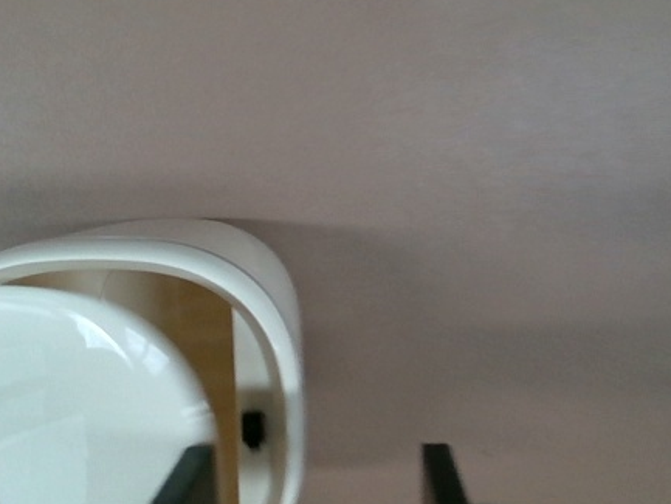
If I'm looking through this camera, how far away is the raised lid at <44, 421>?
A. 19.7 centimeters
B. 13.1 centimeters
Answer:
A
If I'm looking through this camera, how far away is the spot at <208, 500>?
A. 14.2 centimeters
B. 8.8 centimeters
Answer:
A
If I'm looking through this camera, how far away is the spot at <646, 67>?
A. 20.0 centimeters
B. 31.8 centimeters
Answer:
B
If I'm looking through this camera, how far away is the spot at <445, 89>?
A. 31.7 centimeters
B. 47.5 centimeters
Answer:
A
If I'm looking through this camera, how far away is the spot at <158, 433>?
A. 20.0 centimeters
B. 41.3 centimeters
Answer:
A
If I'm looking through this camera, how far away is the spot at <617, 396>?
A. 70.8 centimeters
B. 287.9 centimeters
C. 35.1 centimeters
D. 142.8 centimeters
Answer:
C
